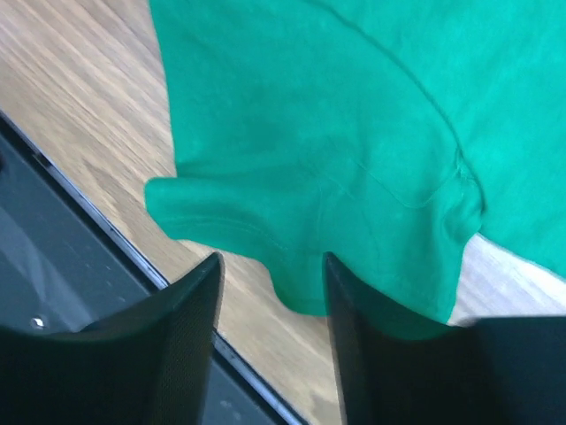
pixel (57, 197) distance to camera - 214 mm.
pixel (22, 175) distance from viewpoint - 217 mm.
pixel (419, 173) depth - 159 mm.
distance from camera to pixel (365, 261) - 174 mm.
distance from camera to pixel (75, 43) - 192 mm.
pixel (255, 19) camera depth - 164 mm.
